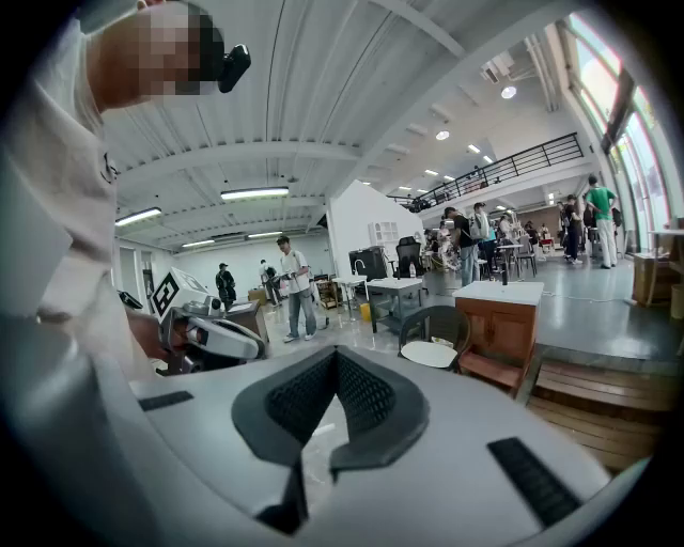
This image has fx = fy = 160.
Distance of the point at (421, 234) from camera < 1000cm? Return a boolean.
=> True
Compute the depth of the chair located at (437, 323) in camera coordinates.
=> Roughly 115.3cm.
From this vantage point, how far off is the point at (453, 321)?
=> Maybe 103.3cm.
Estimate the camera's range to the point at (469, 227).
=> It's roughly 207.9cm from the lens.
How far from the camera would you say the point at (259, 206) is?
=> The depth is 369.3cm.
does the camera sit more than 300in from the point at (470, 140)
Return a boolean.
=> False
